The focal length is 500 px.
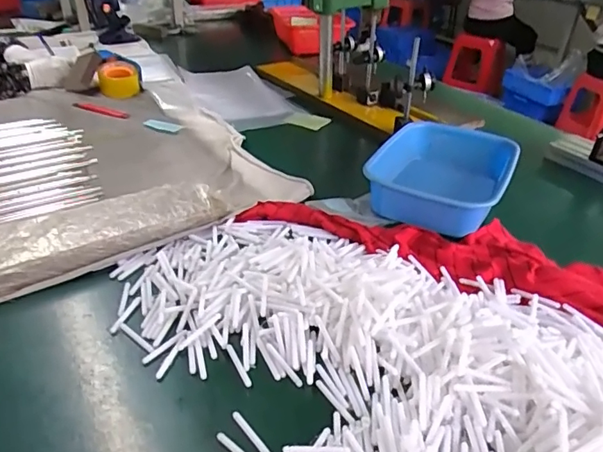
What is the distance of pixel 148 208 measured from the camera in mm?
696

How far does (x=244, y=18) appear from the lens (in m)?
1.834

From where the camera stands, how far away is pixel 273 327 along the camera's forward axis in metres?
0.555

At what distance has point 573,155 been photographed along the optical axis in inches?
36.84

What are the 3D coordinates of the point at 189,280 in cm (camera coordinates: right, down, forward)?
(-13.8, 6.7, 62.0)

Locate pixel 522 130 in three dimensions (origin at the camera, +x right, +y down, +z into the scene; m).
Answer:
(0.453, -0.197, 1.031)

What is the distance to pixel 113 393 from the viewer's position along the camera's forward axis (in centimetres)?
48.8

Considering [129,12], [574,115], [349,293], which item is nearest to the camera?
[349,293]

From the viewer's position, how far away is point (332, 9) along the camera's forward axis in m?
1.061

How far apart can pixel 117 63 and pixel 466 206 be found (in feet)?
2.746

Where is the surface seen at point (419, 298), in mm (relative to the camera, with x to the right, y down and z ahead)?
(137, 84, 581)

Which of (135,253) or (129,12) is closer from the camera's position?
(135,253)

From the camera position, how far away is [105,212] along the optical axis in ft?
2.258

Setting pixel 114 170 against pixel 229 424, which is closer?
pixel 229 424

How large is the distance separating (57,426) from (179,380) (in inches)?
4.48

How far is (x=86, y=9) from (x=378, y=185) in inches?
43.51

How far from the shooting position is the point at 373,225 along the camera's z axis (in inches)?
28.87

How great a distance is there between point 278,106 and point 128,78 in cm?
34.3

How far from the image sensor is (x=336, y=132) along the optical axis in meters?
1.114

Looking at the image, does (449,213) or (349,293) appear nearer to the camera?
(349,293)

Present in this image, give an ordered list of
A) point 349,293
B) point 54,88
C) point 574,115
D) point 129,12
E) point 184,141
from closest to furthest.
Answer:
point 349,293 < point 184,141 < point 54,88 < point 129,12 < point 574,115

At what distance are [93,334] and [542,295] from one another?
0.527 meters

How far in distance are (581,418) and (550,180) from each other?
2.098ft
